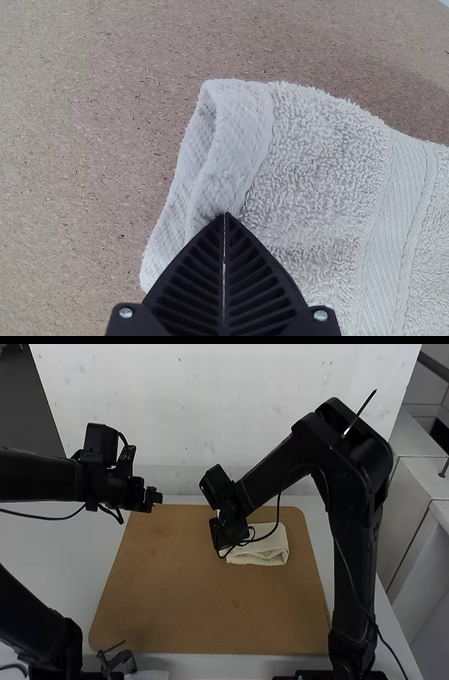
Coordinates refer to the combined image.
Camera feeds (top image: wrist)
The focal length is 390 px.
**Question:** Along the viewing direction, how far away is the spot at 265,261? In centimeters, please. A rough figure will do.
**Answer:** approximately 12 centimeters

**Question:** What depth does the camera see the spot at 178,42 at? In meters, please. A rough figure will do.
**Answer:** approximately 0.18 meters

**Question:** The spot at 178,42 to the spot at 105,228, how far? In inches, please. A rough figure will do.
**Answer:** approximately 4 inches

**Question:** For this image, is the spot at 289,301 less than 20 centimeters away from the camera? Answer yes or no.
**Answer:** yes

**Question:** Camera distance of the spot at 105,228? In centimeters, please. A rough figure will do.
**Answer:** approximately 16 centimeters

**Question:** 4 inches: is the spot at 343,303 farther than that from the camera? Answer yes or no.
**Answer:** yes

